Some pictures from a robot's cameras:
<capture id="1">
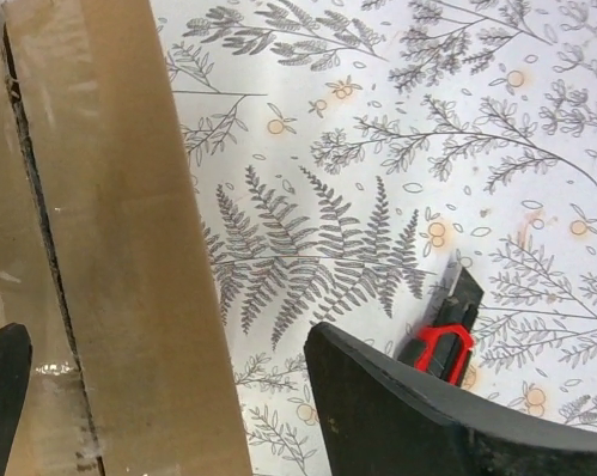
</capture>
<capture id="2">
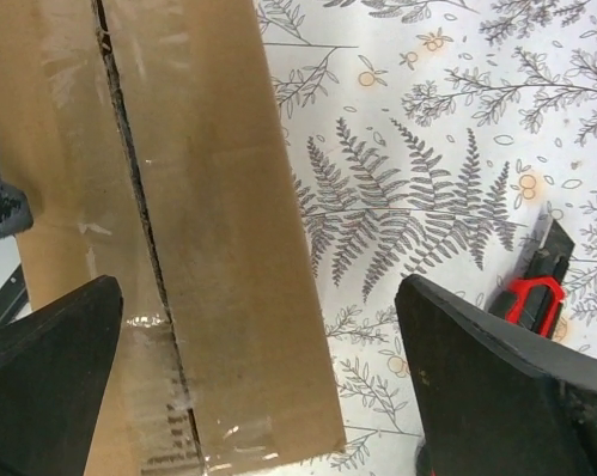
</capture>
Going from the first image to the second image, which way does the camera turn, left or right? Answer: Left
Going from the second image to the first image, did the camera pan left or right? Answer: Right
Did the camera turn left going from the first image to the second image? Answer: Yes
